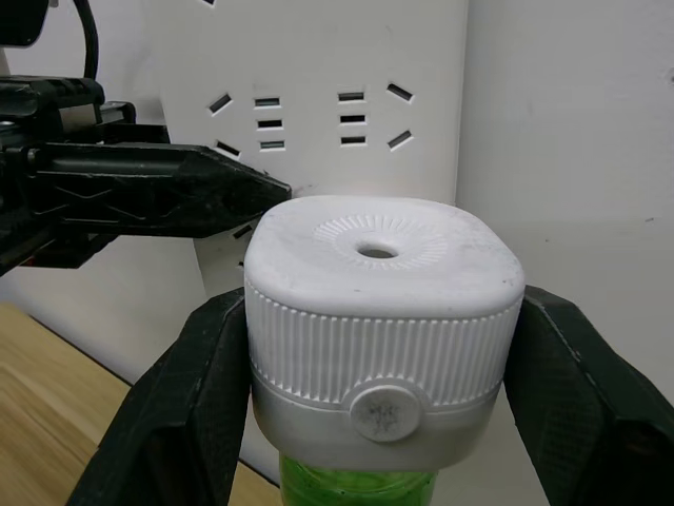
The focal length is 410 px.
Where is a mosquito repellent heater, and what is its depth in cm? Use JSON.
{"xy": [383, 317], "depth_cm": 6.8}
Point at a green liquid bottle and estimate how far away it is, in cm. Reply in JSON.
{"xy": [359, 486], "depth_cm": 9.2}
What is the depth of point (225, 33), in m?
0.113
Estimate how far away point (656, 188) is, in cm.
12.0
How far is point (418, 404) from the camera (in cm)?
7.2
